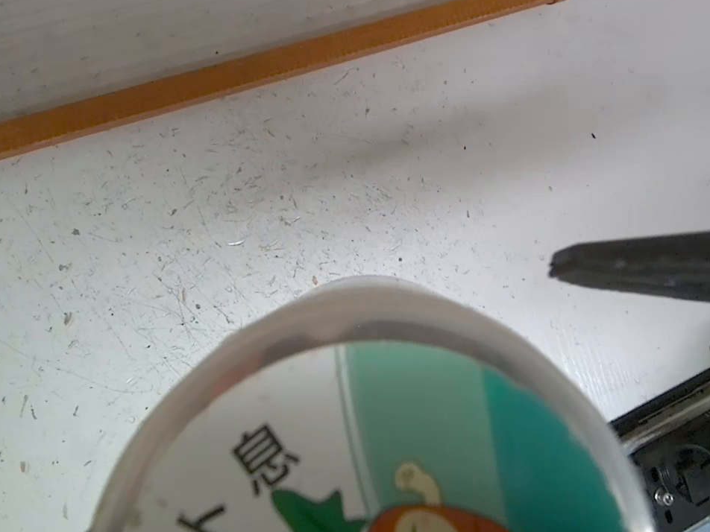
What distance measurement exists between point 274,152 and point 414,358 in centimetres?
32.9

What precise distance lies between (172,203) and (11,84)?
129 mm

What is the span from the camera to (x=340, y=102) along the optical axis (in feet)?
1.26

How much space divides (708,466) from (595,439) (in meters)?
0.45

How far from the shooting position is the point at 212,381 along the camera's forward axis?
0.225 feet

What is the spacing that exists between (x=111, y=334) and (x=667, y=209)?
45.9 centimetres

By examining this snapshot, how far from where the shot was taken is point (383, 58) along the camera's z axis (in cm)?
39.1

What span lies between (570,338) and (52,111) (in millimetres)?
415

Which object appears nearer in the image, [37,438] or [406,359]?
[406,359]

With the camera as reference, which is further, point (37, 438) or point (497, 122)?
point (497, 122)

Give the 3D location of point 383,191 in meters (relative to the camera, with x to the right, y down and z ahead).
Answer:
(0.023, -0.055, 0.388)

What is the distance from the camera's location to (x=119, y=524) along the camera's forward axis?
0.07 meters

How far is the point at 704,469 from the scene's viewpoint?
0.41 metres

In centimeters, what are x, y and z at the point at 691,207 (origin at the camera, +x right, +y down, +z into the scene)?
(30.2, -4.9, 43.3)

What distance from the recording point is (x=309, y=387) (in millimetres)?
67

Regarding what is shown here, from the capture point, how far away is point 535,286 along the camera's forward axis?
0.41 m

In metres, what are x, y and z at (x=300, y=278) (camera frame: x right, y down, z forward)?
(-0.040, 0.008, 0.376)

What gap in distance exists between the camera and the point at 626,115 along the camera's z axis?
1.391 ft

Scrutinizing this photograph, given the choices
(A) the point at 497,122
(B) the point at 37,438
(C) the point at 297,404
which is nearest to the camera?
(C) the point at 297,404

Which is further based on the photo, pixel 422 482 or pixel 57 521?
pixel 57 521

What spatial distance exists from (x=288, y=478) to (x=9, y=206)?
0.36m

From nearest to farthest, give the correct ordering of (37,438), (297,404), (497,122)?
(297,404), (37,438), (497,122)

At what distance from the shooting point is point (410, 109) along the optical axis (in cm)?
39.3
